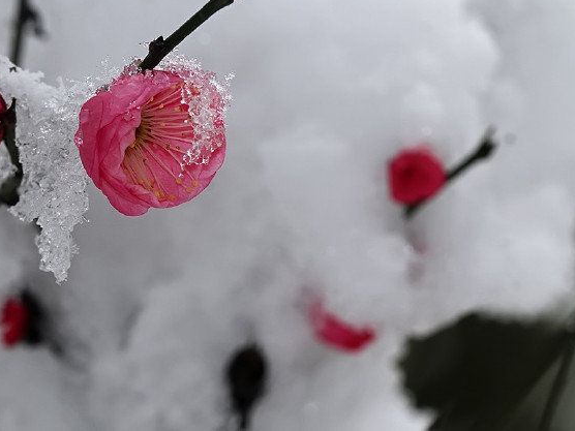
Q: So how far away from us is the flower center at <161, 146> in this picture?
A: 15.1 cm.
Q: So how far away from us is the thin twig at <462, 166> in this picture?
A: 20.9 cm.
